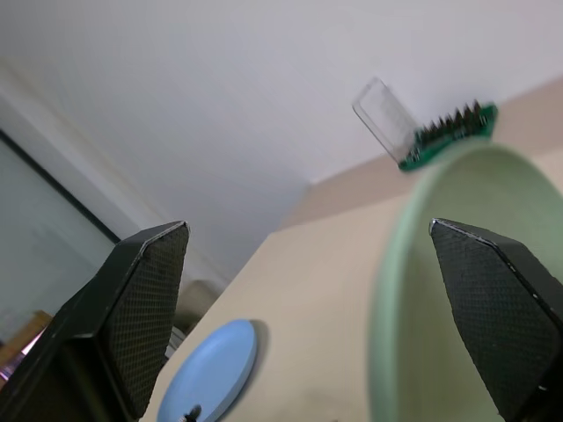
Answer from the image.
What's the depth to pixel (135, 239) (cm)? ~7.7 centimetres.
the depth at pixel (418, 196) (cm)? ~11.6 centimetres.
Pixel (321, 175) or pixel (496, 325): which one is farther away from the camera? Pixel (321, 175).
whats closer to the camera pixel (530, 235) or pixel (170, 240) Pixel (170, 240).
how far pixel (530, 235) from pixel (496, 325)
Give it in cm. ~11.3 centimetres.
Give the 3D distance separating pixel (321, 175) and pixel (418, 196). Give it in cm. ~83.2 centimetres.
How far away from the viewer does pixel (534, 234) sit (cm)? ~16.1 centimetres.
